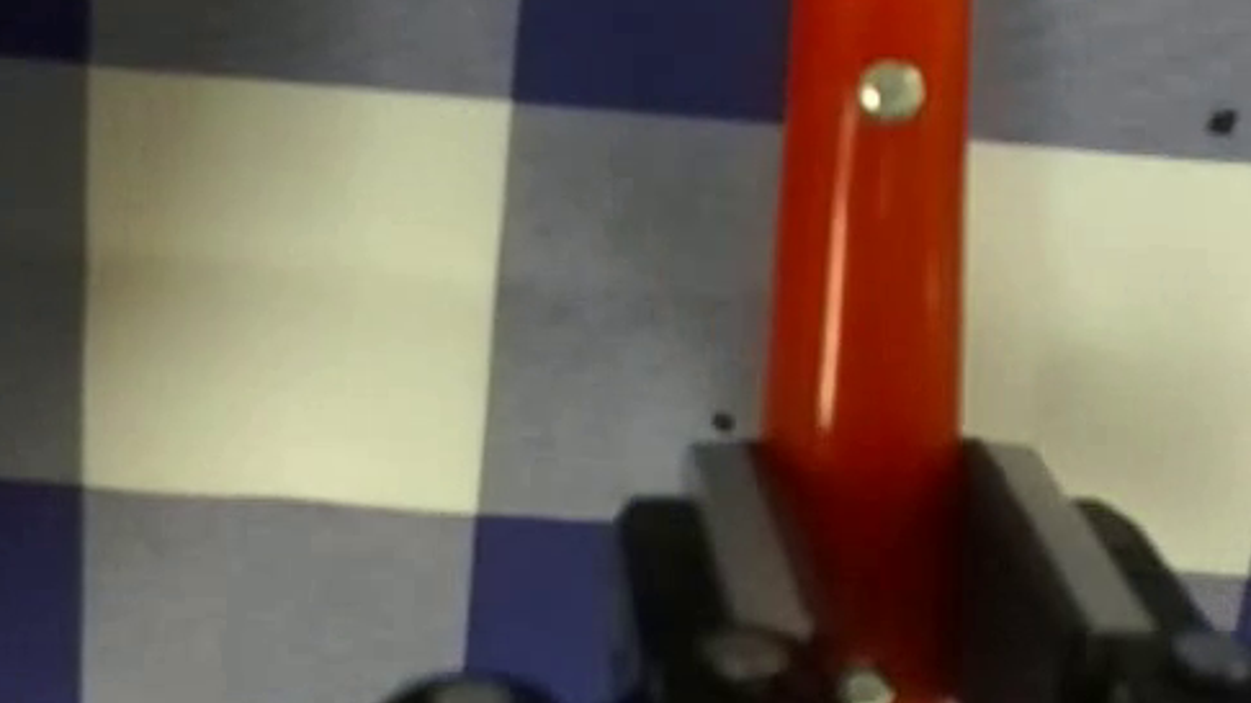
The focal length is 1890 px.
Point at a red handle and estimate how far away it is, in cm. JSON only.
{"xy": [871, 238], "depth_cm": 15.6}
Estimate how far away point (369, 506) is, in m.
0.194
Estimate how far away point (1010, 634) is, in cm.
14.3
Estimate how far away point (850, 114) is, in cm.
15.5
